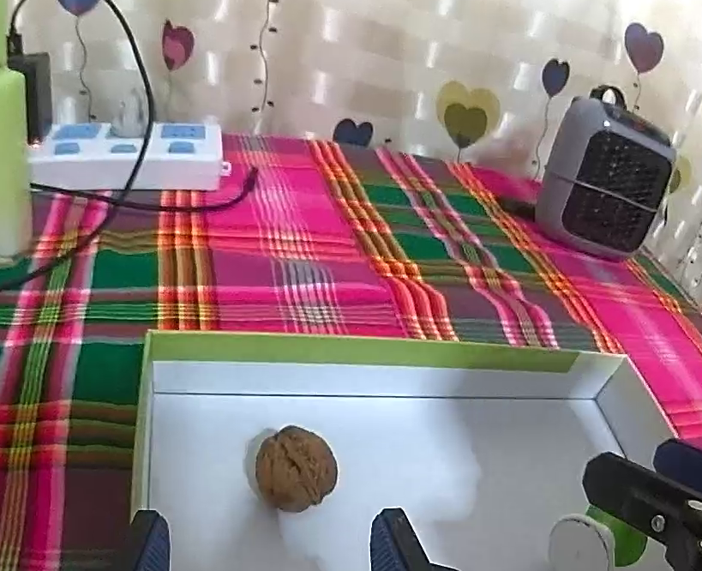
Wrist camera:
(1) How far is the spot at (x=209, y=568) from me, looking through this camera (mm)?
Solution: Estimated at 150 mm.
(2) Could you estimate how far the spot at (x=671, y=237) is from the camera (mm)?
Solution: Estimated at 685 mm.
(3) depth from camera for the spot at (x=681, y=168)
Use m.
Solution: About 0.634 m.
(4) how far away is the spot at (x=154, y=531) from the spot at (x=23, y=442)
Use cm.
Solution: Straight line: 11.3 cm.
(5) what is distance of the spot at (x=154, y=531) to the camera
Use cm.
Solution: 9.4 cm, roughly.
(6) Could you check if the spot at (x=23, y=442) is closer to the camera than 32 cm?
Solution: yes
